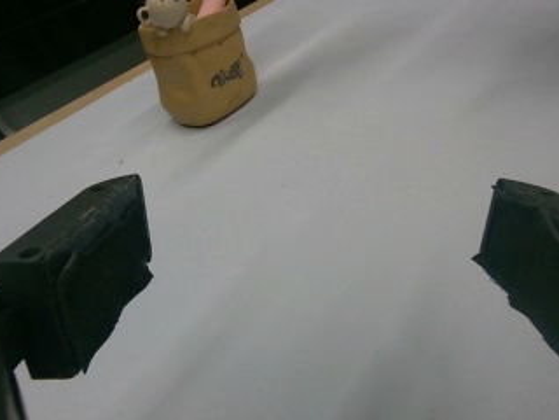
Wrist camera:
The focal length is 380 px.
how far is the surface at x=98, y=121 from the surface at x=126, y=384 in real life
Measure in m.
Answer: 0.289m
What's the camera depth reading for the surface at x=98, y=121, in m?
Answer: 0.374m
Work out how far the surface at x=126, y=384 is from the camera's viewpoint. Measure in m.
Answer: 0.162m
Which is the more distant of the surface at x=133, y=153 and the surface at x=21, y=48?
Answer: The surface at x=21, y=48
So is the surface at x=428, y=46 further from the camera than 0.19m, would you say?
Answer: Yes
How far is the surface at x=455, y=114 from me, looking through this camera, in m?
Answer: 0.254m
